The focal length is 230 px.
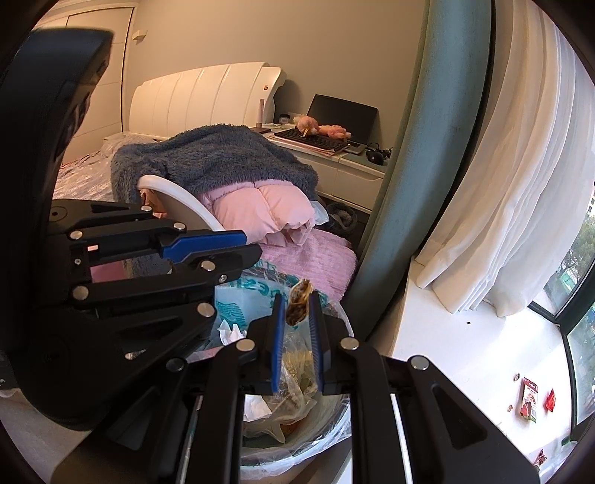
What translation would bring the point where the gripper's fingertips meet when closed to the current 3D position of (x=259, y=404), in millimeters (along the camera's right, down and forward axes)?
(-43, 153, 94)

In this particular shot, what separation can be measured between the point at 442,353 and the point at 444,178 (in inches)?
14.41

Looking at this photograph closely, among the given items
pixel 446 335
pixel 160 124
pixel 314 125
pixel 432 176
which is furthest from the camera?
pixel 160 124

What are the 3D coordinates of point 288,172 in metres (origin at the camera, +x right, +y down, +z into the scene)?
(-0.014, -0.154, 0.459)

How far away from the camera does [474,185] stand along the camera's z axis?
0.36 m

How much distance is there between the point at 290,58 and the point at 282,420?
1.39 meters

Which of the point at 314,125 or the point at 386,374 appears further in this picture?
the point at 314,125

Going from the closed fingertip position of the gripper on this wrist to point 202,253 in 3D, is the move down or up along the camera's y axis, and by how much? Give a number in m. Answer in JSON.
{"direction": "up", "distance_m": 0.033}

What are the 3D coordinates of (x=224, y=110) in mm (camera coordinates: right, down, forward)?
(-397, -769, 1074)

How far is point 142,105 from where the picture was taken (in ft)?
4.58

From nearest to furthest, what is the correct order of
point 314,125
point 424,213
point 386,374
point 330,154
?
point 386,374
point 424,213
point 330,154
point 314,125

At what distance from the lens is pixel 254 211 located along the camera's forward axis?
384 mm

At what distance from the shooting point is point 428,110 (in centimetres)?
32.0

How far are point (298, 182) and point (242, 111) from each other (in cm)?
83.9

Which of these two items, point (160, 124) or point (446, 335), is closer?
point (446, 335)

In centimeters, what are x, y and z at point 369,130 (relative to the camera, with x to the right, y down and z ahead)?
(33.9, -52.4, 89.8)

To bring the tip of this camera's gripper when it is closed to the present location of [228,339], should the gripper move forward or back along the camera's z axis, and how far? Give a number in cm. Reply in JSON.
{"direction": "forward", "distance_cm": 15.4}

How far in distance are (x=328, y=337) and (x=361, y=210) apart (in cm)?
67.8

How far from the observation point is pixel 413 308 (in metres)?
0.41

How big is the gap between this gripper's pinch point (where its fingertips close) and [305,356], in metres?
0.20

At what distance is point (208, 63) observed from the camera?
1092 mm

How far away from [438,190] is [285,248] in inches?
14.95

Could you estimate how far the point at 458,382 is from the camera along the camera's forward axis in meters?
0.28

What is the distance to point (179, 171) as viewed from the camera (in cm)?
35.9

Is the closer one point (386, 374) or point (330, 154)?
point (386, 374)

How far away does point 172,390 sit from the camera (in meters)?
0.05

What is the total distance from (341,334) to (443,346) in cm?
40.1
